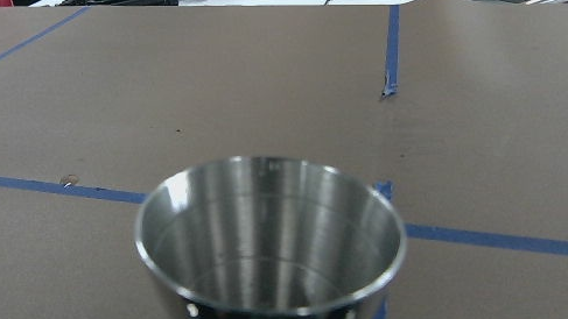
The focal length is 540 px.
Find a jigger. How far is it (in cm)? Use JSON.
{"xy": [272, 255], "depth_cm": 21.9}
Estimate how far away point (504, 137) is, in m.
0.35
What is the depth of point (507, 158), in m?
0.33
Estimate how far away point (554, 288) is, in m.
0.23
